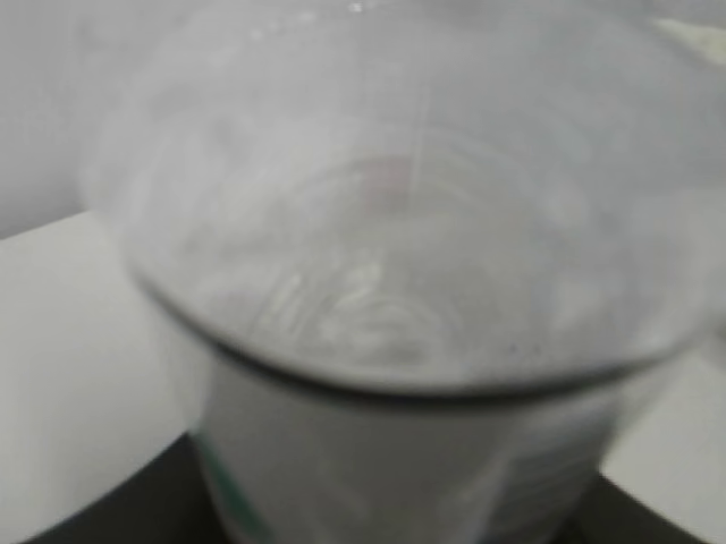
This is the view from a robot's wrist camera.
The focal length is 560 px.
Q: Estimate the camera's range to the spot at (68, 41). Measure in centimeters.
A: Its depth is about 28.5 cm.
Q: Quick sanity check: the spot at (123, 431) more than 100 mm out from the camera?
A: yes
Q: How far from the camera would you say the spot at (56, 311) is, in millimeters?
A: It's 255 mm away.
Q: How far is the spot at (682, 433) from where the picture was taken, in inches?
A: Maybe 8.3 in.
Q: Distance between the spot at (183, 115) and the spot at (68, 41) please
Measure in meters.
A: ~0.066 m
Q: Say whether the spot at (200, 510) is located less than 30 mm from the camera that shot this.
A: no
